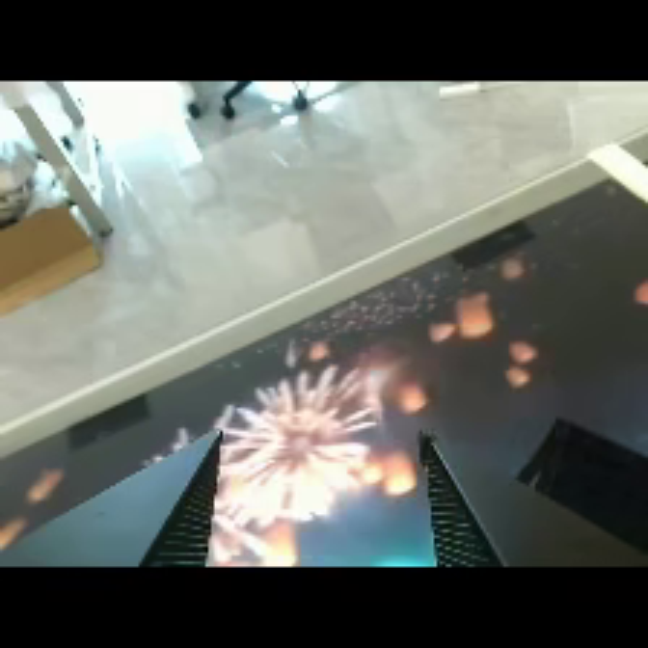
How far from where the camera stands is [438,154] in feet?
9.525

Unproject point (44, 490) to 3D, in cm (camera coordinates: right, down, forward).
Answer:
(-38.4, 23.1, 103.6)

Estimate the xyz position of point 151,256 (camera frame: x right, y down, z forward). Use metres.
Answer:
(-0.682, -0.360, 3.154)

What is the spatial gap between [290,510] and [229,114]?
11.218 feet

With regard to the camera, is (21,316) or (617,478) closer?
(617,478)

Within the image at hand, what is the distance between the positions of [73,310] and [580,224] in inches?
97.60

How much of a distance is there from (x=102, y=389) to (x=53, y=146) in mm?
2264

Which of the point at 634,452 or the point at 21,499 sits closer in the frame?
the point at 634,452

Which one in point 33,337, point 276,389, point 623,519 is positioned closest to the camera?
point 623,519

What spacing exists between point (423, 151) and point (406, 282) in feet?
6.730

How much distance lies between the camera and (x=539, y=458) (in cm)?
77.4

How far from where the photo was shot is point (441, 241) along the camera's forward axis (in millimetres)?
1110

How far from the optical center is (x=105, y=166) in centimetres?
404.2

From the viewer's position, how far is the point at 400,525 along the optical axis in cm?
77.8

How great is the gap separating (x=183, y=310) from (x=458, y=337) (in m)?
1.943

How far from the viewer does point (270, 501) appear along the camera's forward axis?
0.865 metres

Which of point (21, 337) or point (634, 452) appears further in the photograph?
point (21, 337)

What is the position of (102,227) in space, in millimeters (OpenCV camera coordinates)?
(-978, -532, 3408)

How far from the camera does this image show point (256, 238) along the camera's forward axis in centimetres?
294.9

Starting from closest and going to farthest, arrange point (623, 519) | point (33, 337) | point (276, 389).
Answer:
point (623, 519)
point (276, 389)
point (33, 337)

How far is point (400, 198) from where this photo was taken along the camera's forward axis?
2.774 m

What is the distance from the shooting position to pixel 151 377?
1140 millimetres

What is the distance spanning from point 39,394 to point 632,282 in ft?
7.688
